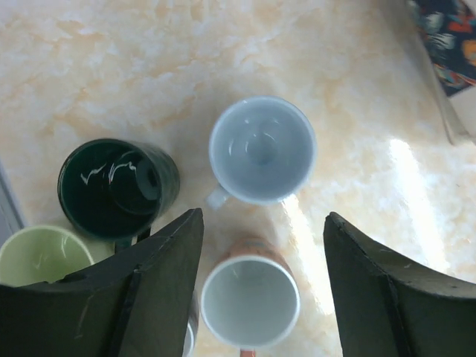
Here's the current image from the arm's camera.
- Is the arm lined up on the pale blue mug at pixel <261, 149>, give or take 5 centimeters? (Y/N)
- N
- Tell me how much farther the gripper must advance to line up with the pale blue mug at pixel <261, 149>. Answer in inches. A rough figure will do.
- 6 inches
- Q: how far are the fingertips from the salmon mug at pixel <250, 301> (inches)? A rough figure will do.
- 8 inches
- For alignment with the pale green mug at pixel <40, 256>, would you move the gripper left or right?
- left
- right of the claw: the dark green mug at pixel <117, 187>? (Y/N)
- N
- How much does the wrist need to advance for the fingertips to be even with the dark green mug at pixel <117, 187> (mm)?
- 135 millimeters
